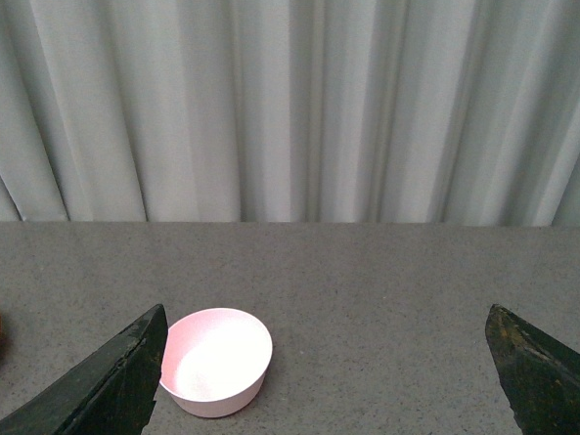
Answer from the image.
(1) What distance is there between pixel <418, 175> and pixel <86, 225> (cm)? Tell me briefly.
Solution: distance from pixel <418, 175> to pixel <86, 225> is roughly 60.6 cm
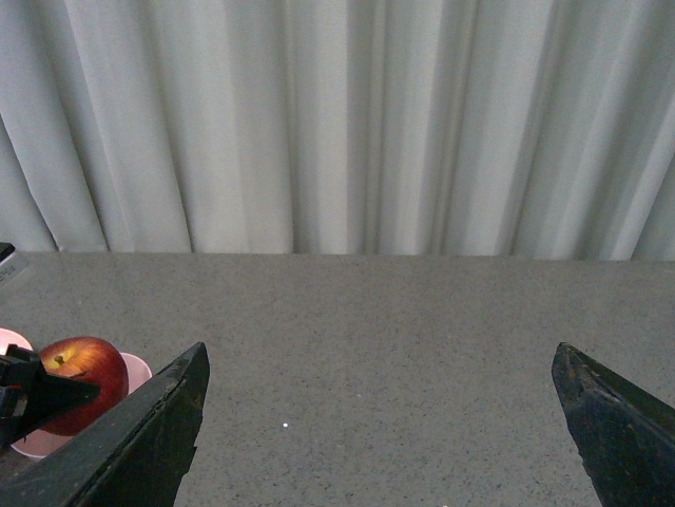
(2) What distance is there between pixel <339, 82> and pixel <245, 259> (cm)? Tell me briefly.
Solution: distance from pixel <339, 82> to pixel <245, 259> is roughly 31.3 cm
